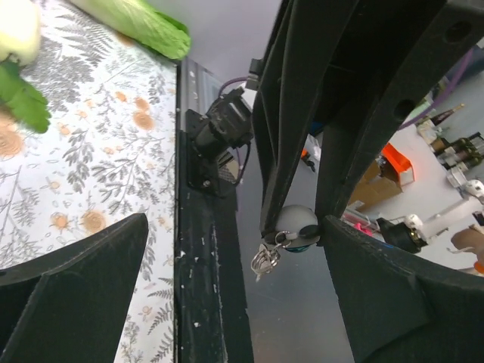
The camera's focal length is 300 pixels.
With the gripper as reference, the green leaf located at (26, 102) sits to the left.
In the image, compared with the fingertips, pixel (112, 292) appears lower.
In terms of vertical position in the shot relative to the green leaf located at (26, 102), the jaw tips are further down.
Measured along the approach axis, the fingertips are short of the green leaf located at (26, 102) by 0.236 metres.
